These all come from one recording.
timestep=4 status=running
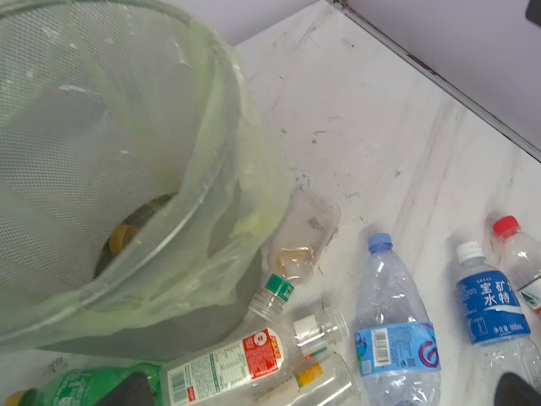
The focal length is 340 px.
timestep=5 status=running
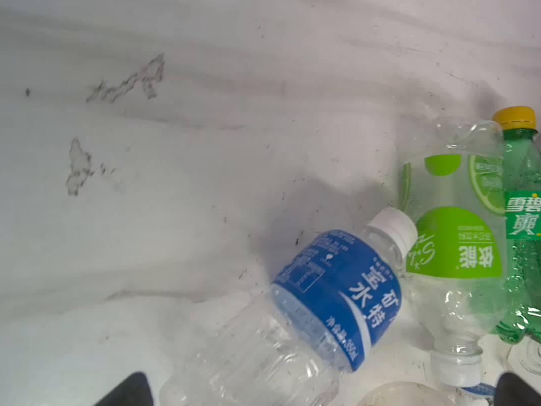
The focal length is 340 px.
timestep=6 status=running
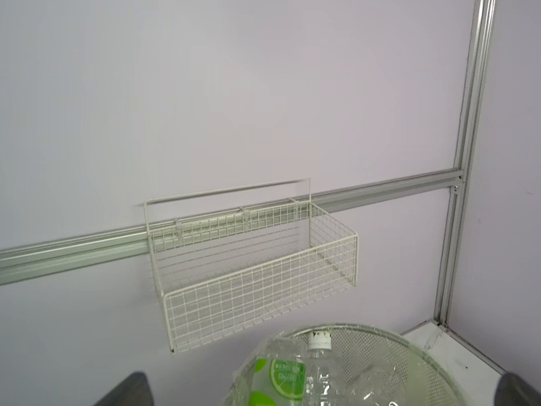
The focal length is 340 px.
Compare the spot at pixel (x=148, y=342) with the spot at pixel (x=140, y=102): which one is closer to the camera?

It looks like the spot at pixel (x=140, y=102) is nearer.

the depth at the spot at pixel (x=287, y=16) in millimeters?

That's 515mm.

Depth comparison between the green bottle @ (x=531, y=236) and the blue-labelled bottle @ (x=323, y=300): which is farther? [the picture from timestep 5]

The green bottle is the more distant one.

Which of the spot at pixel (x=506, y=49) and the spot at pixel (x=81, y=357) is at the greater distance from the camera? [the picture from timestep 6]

It's the spot at pixel (x=506, y=49).

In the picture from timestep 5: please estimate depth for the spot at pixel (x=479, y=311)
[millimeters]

The depth is 191mm.

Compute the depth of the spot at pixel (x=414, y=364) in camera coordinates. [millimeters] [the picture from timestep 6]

About 411mm.

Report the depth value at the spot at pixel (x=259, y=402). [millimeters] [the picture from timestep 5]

Roughly 162mm from the viewpoint.

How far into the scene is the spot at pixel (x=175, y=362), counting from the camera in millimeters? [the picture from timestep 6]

It's 618mm away.

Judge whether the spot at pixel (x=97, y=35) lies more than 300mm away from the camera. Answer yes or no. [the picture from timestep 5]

no

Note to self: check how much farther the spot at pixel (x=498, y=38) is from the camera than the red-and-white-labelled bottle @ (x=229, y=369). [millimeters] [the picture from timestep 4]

Around 149mm deeper.

